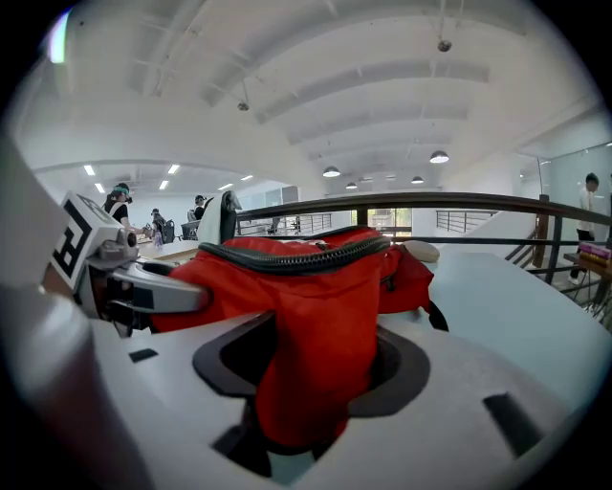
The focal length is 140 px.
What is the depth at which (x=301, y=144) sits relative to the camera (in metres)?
4.568

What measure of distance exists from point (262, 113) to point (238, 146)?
1.076 meters

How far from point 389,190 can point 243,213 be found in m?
7.053

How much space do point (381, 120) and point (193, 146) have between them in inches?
188.53

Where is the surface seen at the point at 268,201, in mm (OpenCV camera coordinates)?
(-1930, -2042, 6892)

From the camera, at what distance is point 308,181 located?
6.131 m

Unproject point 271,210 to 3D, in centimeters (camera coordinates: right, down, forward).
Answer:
(-27.9, -25.2, 108.8)

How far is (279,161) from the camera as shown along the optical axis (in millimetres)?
4476

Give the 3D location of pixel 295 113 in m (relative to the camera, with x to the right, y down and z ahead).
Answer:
(-0.294, -3.400, 3.050)

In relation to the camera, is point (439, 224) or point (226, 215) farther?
point (439, 224)

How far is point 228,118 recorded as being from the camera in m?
2.577

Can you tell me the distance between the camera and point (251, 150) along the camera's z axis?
11.545ft

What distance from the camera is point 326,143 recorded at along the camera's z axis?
449.8 cm

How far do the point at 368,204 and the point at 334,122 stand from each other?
169.22 inches

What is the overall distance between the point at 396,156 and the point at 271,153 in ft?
15.453

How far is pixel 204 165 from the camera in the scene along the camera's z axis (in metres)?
2.640

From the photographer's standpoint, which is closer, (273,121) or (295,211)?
(295,211)

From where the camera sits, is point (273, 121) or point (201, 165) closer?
point (201, 165)

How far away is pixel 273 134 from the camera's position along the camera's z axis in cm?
380.8

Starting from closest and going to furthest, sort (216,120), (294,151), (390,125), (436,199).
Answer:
(436,199)
(216,120)
(390,125)
(294,151)

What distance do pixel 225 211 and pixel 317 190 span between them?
6673 millimetres

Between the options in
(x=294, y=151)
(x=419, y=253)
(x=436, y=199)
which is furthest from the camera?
(x=294, y=151)

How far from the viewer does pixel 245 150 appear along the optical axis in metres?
3.352
